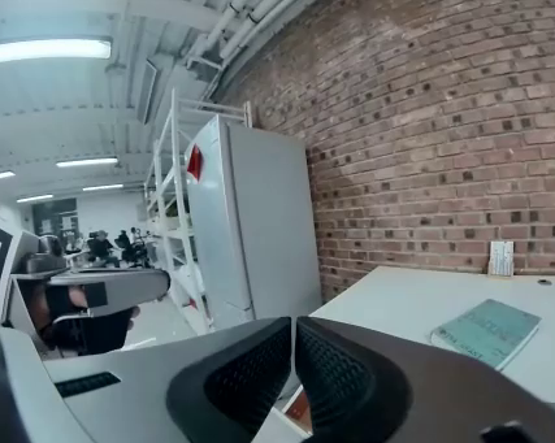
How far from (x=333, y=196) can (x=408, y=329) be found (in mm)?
783

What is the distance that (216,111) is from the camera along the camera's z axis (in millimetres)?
1315

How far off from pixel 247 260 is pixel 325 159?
69.9cm

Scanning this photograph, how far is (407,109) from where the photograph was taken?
685mm

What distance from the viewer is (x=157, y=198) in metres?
1.853

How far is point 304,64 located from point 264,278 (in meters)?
1.305

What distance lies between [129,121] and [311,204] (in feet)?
9.870

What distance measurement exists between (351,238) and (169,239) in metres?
1.763

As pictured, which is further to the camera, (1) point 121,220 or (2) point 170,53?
(1) point 121,220

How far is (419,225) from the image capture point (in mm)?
733

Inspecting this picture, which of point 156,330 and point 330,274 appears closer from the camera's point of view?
point 330,274

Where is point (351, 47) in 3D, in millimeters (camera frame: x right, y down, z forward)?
(377, -947, 805)

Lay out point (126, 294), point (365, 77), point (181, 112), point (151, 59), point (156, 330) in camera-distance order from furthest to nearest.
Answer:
point (156, 330), point (151, 59), point (181, 112), point (365, 77), point (126, 294)

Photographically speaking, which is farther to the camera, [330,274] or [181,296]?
[181,296]

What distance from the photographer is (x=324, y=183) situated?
1.103m

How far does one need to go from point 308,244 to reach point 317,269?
17.5 cm

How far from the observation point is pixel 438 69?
0.536 meters

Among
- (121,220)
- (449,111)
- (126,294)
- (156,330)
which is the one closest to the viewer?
(126,294)

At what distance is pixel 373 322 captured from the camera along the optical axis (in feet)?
1.591

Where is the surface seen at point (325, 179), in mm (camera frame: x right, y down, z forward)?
(274, -240, 1091)

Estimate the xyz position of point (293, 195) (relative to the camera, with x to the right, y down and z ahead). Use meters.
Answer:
(0.081, -0.136, 1.021)

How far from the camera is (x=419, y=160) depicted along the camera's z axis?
69.2cm

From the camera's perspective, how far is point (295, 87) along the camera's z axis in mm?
1147
